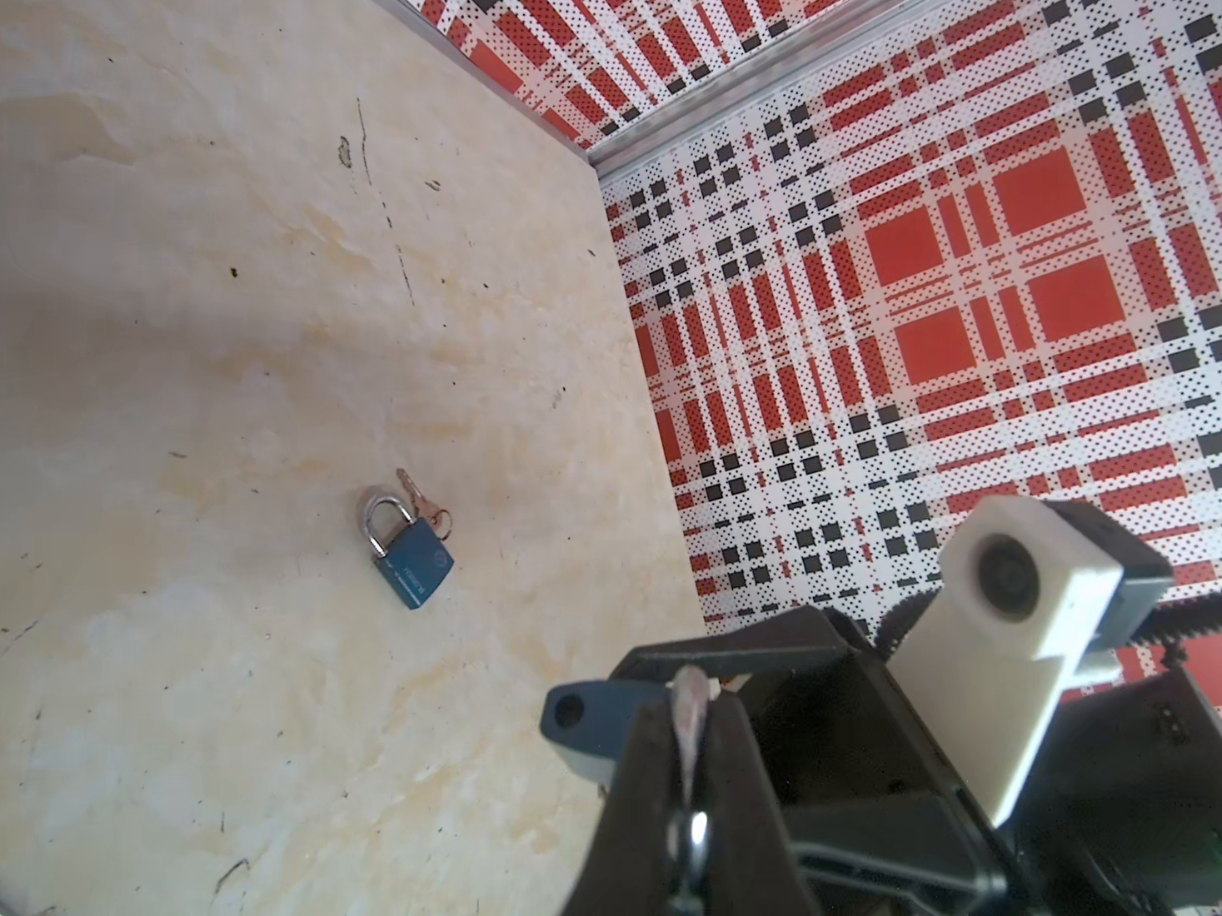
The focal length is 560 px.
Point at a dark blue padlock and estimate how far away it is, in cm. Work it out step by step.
Location: (416, 562)
Edge pixels: (370, 500), (436, 587)
Apparent span = √((436 - 370)² + (587 - 500)²) = 109 px
Real span ≈ 6.1 cm
Depth = focal length × real span / apparent span = 560 × 6.1 / 109 = 31.3 cm
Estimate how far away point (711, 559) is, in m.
0.746
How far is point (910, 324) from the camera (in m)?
0.651
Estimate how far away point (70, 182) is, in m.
0.240
